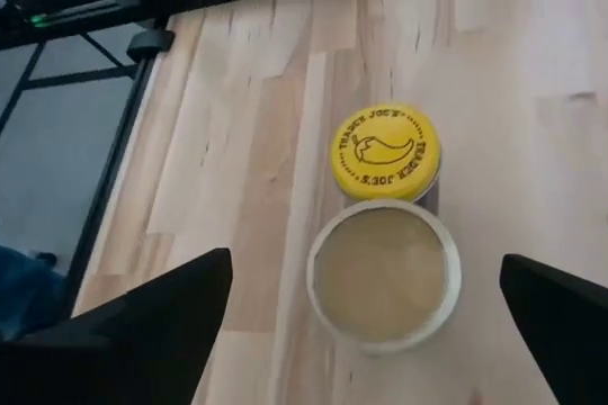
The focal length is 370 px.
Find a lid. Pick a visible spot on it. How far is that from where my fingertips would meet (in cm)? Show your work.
Where the fingertips would meet: pixel (368, 268), depth ≈ 10.9 cm
Lid: pixel (385, 144), depth ≈ 15.6 cm
Forward = object depth - fingertip depth = 15.6 - 10.9 = 4.7 cm
Right of the fingertips ≈ 1.2 cm
Down from the fingertips ≈ -4.5 cm
Distance = √(forward² + right² + down²) = √(4.7² + 1.2² + (-4.5)²) = 6.6 cm
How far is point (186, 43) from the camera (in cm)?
39.9
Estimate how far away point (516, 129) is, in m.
0.260
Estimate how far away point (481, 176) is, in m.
0.254
